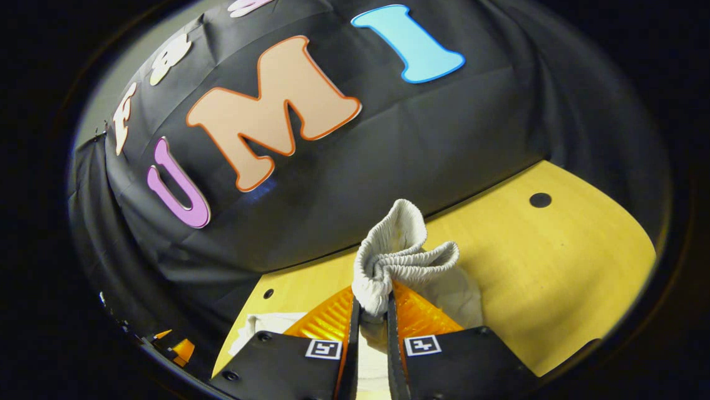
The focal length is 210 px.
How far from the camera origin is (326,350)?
0.056 meters

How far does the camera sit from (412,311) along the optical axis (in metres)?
0.086

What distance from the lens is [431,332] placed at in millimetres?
68

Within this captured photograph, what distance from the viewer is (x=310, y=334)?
71 mm

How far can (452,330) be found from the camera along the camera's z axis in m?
0.068

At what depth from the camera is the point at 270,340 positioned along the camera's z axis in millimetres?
59

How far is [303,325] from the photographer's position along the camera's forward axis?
7.8 centimetres

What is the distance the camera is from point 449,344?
0.052 meters
